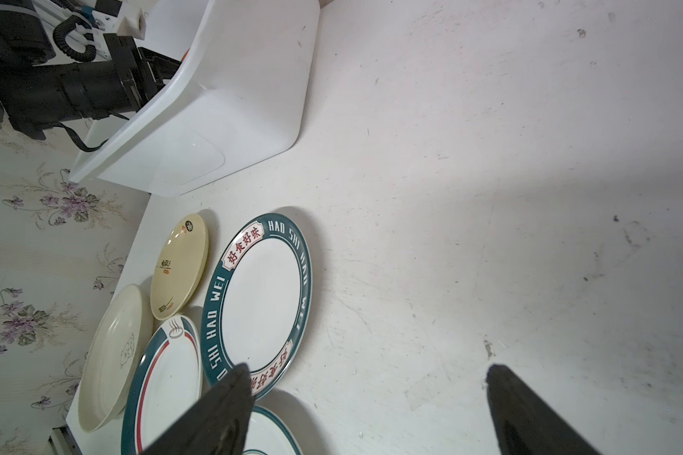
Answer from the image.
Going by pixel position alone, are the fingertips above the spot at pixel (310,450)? Yes.
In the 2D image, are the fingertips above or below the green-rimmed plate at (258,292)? Below.
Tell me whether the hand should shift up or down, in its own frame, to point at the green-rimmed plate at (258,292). Down.
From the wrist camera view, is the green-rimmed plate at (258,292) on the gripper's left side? Yes.
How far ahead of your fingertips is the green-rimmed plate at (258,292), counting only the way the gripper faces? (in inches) About 7.3 in.
